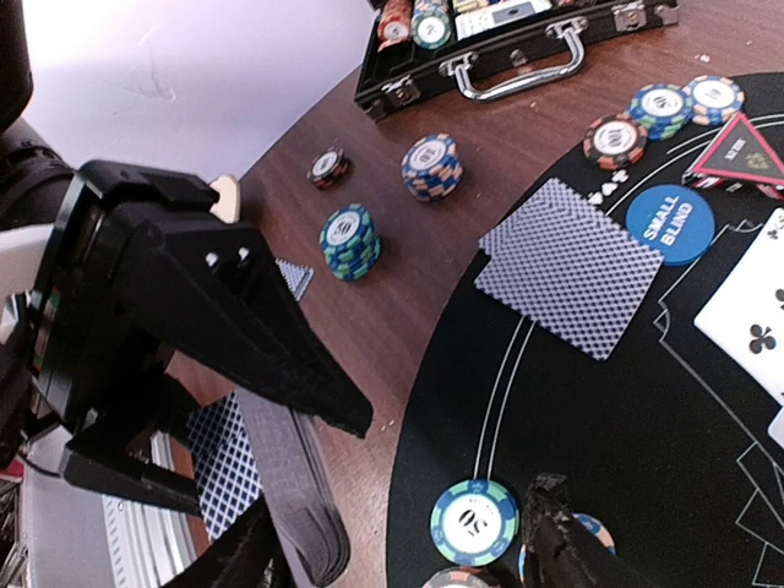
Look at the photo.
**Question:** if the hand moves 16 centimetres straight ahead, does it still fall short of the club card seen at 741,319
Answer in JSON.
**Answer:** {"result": false}

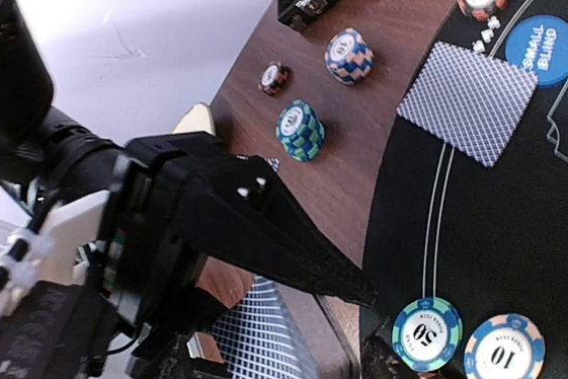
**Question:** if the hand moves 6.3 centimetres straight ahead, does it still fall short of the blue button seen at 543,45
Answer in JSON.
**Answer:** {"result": true}

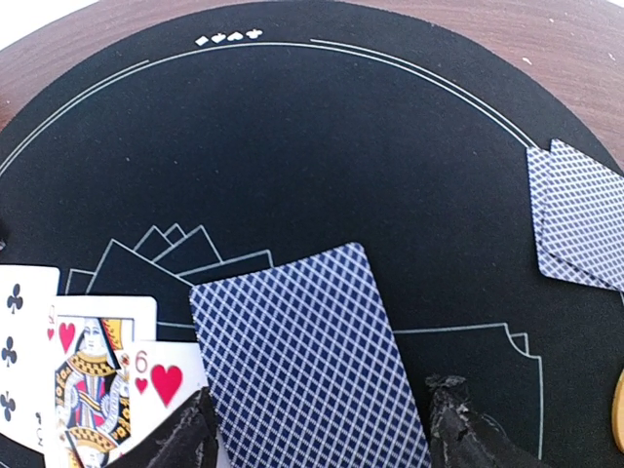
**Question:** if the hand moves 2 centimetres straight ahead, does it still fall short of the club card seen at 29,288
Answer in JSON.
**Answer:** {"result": true}

